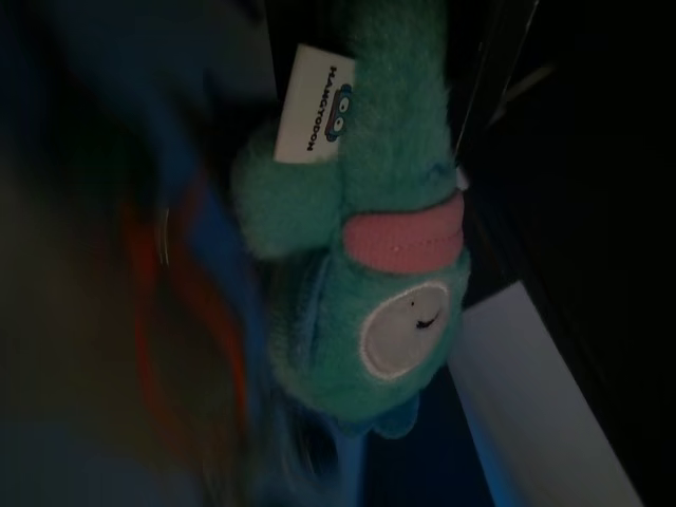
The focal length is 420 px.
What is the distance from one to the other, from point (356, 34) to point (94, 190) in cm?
8.6

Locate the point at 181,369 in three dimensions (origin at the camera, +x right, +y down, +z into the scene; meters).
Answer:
(-0.042, 0.029, 0.112)

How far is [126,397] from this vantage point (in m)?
0.094

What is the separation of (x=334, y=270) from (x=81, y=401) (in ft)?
0.191

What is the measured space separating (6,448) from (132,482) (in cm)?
2.6

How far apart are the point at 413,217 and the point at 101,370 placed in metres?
0.075

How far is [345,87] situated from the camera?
0.067 metres

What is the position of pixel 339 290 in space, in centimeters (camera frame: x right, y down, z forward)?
(0.0, 0.6, 8.7)

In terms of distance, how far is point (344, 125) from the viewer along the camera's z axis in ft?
0.234

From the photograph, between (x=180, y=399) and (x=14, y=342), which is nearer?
(x=14, y=342)

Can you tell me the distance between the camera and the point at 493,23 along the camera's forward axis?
0.062m

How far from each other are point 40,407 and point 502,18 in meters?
0.103

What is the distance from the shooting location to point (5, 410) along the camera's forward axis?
72 millimetres

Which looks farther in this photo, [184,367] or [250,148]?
[184,367]

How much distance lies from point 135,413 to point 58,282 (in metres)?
0.034

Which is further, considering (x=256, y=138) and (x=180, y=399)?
(x=180, y=399)

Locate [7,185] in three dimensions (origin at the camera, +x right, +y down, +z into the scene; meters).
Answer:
(-0.072, -0.016, 0.089)

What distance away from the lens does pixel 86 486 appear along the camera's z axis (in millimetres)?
78

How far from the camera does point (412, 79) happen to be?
0.066 metres

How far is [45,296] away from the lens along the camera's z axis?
8.6 centimetres

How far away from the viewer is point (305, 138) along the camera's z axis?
0.233 ft
